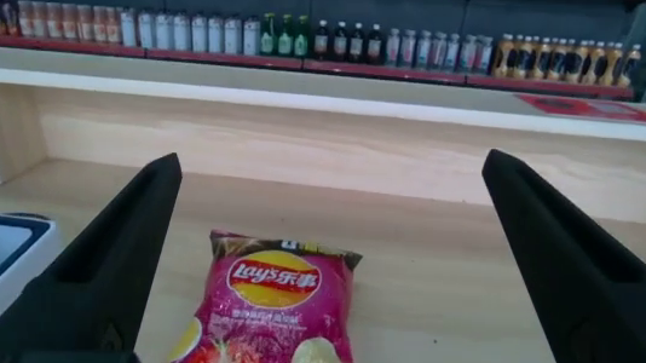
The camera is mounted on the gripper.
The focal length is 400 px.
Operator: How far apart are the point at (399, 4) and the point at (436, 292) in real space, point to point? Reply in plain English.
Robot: The segment joining the point at (399, 4) and the point at (436, 292) has a length of 71.2 inches.
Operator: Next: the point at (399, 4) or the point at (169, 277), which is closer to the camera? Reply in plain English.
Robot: Between the point at (399, 4) and the point at (169, 277), the lens is nearest to the point at (169, 277).
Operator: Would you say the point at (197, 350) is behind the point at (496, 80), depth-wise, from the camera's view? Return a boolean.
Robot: False
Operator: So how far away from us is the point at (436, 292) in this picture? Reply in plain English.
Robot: From where the picture was taken, the point at (436, 292) is about 17.2 inches away.
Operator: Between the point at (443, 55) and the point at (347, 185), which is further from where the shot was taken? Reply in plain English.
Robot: Looking at the point at (347, 185) and the point at (443, 55), the one further back is the point at (443, 55).
